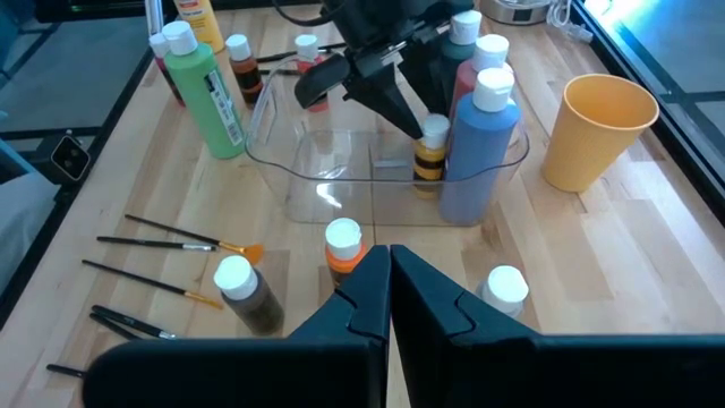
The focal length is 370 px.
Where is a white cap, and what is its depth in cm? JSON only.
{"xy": [235, 277], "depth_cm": 26.2}
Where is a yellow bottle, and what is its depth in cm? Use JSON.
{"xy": [202, 23], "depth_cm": 58.8}
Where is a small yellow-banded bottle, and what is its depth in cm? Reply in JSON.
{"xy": [436, 125], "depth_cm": 33.9}
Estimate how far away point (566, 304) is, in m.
0.335
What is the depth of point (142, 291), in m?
0.366
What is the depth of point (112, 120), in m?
0.529
